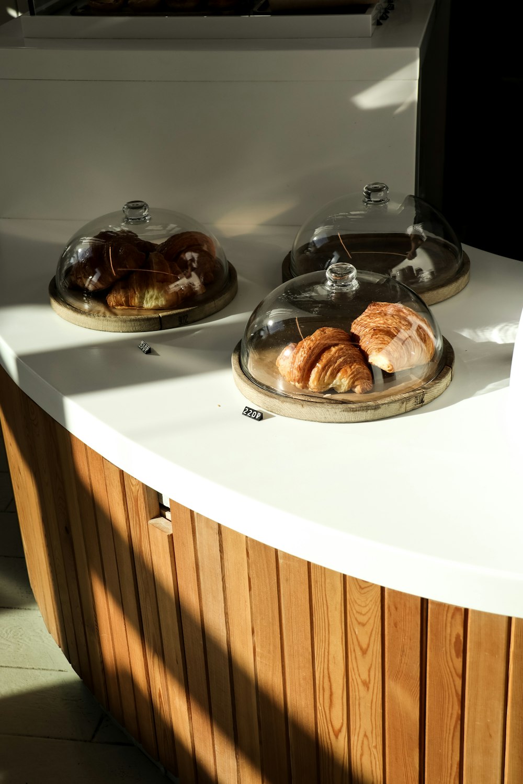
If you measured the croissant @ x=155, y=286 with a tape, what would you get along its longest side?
about 0.5 feet
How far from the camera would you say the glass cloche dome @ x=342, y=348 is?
about 5.8 feet
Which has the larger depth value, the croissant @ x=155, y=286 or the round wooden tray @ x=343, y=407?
the croissant
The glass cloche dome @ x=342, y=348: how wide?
about 1.0 feet
